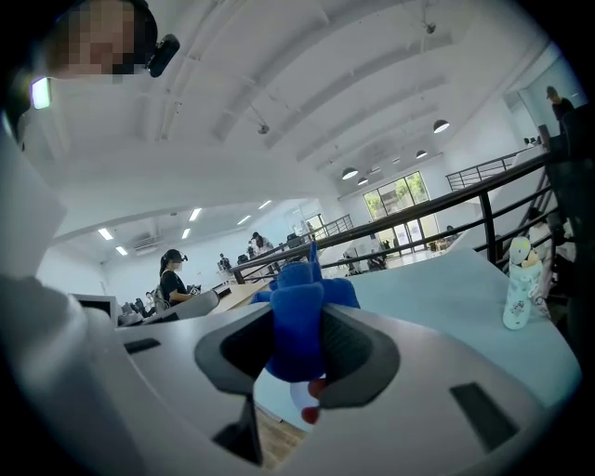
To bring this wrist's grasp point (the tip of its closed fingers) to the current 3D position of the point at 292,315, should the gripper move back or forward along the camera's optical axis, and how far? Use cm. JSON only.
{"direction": "back", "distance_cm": 2.3}

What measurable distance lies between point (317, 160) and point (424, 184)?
18.595 feet

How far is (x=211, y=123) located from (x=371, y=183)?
729.1 cm

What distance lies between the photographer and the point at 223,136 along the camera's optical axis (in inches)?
93.89

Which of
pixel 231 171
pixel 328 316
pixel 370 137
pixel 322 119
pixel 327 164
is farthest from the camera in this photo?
pixel 327 164

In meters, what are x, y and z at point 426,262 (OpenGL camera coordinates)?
(0.699, -0.172, -0.590)

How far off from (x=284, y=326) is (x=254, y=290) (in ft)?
4.928

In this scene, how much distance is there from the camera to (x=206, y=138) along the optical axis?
7.433 ft

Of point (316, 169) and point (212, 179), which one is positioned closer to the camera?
point (212, 179)

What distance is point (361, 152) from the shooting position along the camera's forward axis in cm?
530.3

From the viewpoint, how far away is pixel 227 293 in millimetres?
1567

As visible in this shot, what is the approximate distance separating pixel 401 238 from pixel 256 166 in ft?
26.292

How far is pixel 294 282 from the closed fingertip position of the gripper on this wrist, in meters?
0.020

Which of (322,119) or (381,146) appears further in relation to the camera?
(381,146)

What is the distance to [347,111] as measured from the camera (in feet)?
10.219

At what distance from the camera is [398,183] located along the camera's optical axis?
616.4 centimetres

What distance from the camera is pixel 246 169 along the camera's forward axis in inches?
120.84

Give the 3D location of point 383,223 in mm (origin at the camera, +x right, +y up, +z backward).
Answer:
(597, 53, -882)

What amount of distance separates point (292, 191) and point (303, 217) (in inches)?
84.71

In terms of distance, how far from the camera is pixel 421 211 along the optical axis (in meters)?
0.721

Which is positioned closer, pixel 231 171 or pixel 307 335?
pixel 307 335

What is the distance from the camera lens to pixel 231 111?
1.508 metres

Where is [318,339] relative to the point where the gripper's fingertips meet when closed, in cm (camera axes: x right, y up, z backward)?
(2.1, -2.2, 2.6)

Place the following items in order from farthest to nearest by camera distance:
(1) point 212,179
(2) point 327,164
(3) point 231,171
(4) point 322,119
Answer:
(2) point 327,164, (4) point 322,119, (3) point 231,171, (1) point 212,179

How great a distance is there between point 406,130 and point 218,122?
21.261ft

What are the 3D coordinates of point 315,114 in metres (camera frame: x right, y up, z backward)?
(0.463, 3.060, -3.014)

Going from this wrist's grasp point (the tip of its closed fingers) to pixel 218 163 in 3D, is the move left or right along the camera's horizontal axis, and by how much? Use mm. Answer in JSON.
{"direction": "left", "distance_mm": 1634}
